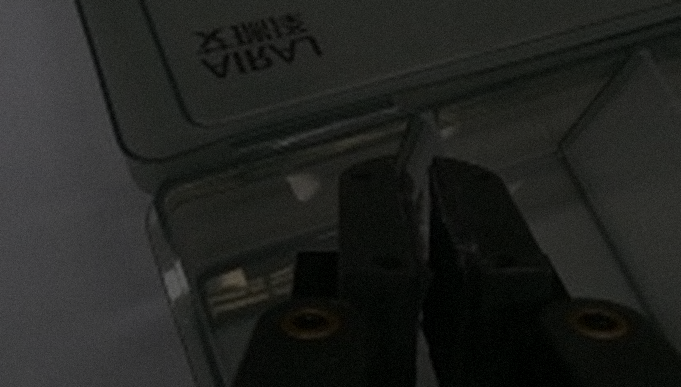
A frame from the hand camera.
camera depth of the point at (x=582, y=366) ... 6.7 cm
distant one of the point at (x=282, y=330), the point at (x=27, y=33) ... the point at (x=27, y=33)
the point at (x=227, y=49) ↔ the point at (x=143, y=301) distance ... 5.8 cm
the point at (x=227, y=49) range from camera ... 15.9 cm
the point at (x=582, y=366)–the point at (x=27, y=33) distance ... 15.4 cm
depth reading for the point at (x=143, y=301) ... 14.7 cm
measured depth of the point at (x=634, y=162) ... 14.7 cm
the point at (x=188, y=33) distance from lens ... 16.0 cm
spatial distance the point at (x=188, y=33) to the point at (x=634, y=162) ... 10.2 cm
